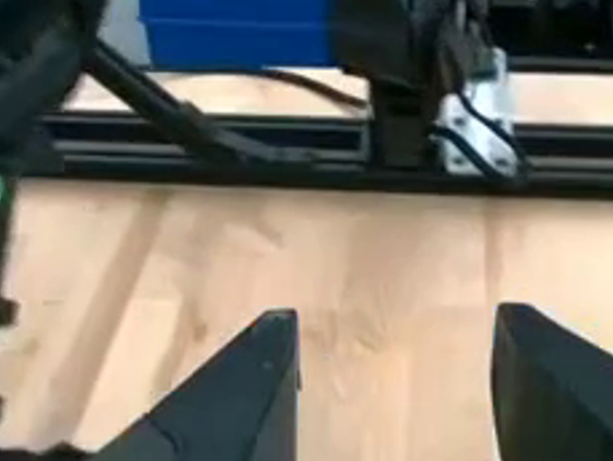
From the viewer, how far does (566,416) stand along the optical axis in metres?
0.080

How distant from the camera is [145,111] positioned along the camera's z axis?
2.156 feet

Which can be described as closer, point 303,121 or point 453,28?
point 453,28

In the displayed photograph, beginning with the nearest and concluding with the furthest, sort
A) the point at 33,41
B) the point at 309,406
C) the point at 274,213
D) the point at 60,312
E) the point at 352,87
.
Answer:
1. the point at 33,41
2. the point at 309,406
3. the point at 60,312
4. the point at 274,213
5. the point at 352,87

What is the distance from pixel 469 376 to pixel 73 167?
0.368 metres

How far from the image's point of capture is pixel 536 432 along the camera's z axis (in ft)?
0.288

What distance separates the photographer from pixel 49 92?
32.3cm

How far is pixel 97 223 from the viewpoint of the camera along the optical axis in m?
0.657

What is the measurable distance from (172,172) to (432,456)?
12.81 inches

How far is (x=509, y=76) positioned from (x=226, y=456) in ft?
2.473

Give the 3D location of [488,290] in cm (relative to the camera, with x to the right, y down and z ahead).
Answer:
(12.1, 4.0, 57.6)

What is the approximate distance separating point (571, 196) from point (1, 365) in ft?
1.381

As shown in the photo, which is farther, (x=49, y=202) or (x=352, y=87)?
(x=352, y=87)

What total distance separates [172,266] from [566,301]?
270 mm

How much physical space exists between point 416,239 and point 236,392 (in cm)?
55.0

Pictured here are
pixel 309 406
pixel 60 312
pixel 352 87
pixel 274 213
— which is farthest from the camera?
pixel 352 87

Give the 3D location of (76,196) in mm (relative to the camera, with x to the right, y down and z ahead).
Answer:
(-184, -27, 688)

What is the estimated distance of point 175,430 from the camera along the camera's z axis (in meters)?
0.072

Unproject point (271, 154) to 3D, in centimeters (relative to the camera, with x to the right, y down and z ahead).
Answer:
(-2.8, -6.0, 67.4)

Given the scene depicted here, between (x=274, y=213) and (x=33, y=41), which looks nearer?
(x=33, y=41)

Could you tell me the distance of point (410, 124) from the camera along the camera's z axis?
2.084 ft

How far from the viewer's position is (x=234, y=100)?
2.513 ft

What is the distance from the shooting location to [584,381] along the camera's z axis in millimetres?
82
